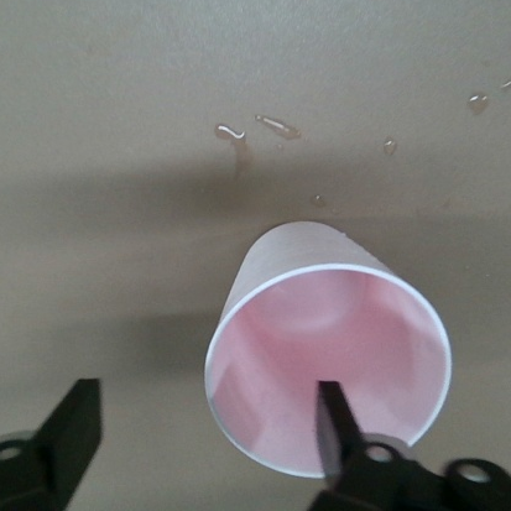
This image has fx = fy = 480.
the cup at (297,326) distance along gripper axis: 6.5 cm
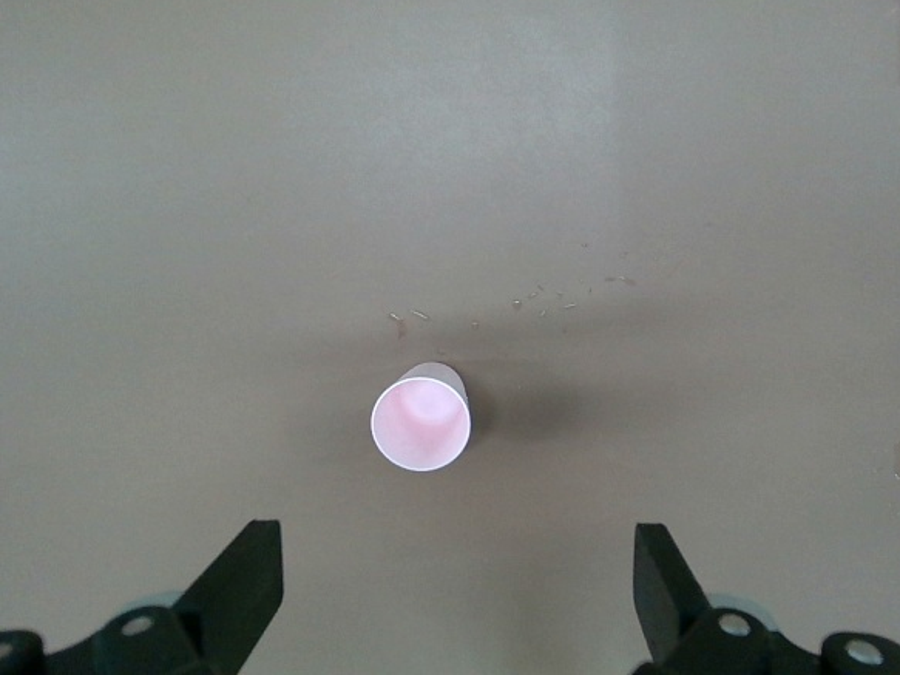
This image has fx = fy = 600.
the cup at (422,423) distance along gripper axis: 36.0 cm
